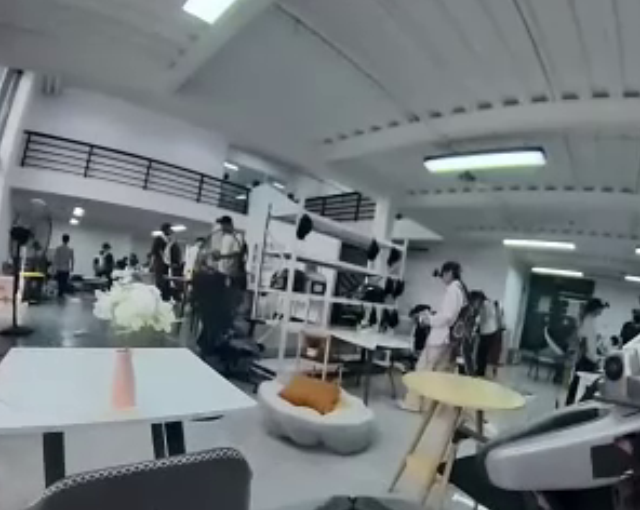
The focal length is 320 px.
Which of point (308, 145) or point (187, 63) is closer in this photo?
point (187, 63)

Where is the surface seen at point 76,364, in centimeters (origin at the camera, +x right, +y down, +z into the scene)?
(-81.0, 31.4, 90.8)

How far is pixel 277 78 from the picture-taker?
297.6 cm

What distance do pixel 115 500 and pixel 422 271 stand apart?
524.7cm

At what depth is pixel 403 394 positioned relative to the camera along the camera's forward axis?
325.8 centimetres

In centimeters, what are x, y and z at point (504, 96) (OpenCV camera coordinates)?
(148.2, -139.7, 247.8)

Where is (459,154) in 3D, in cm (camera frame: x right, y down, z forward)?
(127.3, -98.5, 295.3)

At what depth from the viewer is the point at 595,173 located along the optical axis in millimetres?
3077

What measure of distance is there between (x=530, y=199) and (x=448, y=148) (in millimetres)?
1486

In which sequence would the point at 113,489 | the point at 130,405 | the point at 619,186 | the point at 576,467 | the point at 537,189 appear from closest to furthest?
the point at 576,467 → the point at 113,489 → the point at 130,405 → the point at 619,186 → the point at 537,189

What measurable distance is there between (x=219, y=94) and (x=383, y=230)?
2.84m

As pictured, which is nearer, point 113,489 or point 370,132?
point 113,489

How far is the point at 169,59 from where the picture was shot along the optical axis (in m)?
2.76

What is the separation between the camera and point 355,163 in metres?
4.50

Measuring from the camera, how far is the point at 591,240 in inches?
170.68

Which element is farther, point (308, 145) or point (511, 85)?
point (308, 145)

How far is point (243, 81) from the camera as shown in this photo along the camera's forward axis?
3060mm

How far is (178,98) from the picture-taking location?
3.08m

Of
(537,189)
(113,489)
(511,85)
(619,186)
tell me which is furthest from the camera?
(537,189)

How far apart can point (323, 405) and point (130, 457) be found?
1.27 m

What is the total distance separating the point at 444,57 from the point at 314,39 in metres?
0.95

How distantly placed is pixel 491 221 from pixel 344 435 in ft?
14.40

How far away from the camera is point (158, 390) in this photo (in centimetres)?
81.6
